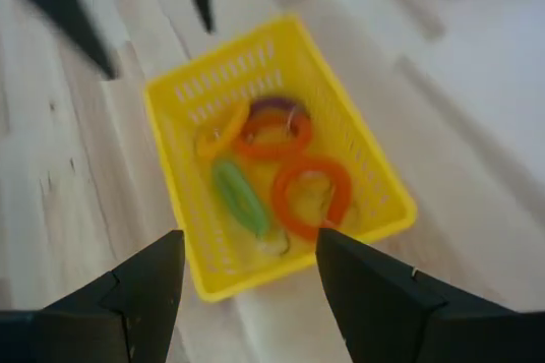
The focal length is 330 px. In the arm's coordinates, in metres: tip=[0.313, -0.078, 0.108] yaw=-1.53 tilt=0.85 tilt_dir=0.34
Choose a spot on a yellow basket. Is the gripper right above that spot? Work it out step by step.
Yellow basket: at (270, 64)
Where the gripper would land: (285, 276)
Offset right in the picture ≈ 0.000 m
Offset up in the picture ≈ 0.150 m
Picture right, in the arm's axes = (cos(yaw), sin(yaw)) = (cos(-1.53), sin(-1.53)) = (0.041, -0.999)
Picture up, in the arm's axes = (-sin(yaw), cos(yaw)) = (0.999, 0.041)
Move = offset right × picture right + offset up × picture up = 0.000 × (0.041, -0.999) + 0.150 × (0.999, 0.041) = (0.150, 0.006) m
Target = tip + move = (0.313, -0.078) + (0.150, 0.006) = (0.463, -0.072) m
Length of the move = √(0.150² + 0.006²) = 0.150 m
Lined up (within 0.02 m)? 0.150 ≥ 0.02, so no
